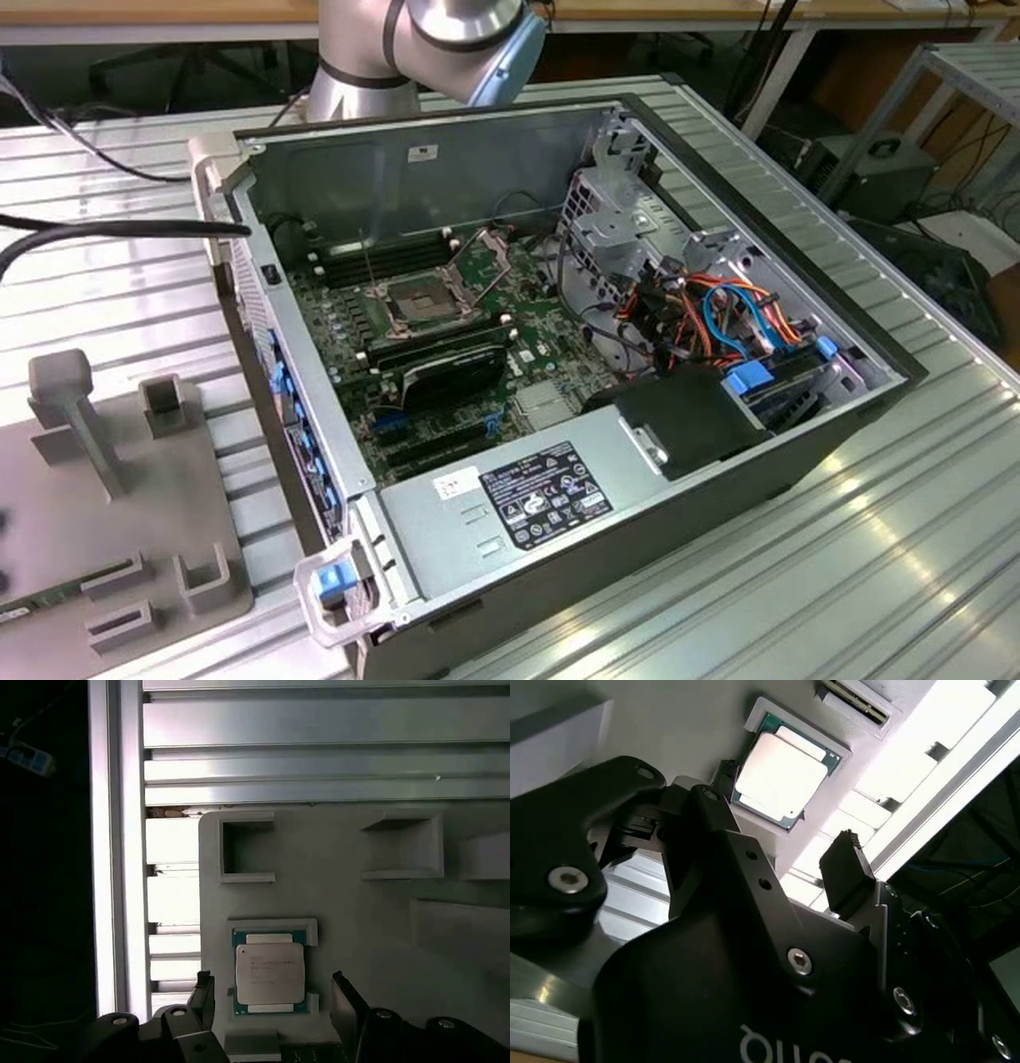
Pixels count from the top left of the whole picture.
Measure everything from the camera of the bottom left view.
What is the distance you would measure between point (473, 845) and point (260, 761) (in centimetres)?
15.1

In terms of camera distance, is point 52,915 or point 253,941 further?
point 52,915

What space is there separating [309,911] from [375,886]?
4.8cm

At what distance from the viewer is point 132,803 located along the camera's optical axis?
21.7 centimetres

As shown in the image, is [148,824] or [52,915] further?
[52,915]

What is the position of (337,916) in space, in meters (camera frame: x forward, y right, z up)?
(0.211, 0.056, -0.025)

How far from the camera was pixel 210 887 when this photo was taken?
0.697ft

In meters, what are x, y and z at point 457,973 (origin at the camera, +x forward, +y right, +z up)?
(0.213, 0.140, -0.065)

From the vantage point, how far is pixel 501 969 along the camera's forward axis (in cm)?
13.8

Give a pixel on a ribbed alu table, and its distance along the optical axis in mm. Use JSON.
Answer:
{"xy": [318, 729], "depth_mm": 218}

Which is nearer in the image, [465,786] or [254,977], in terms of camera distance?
[254,977]

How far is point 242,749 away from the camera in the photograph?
219 millimetres

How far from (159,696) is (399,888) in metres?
0.212

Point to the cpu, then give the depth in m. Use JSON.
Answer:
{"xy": [270, 973], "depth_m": 0.196}

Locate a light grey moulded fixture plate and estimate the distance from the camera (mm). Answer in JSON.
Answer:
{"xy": [366, 911], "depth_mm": 211}

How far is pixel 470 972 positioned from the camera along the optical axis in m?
0.213

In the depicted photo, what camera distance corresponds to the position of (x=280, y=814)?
8.37 inches

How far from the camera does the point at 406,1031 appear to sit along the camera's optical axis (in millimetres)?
99

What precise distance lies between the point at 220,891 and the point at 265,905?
0.104ft

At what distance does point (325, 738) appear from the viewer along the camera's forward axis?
21.8 centimetres
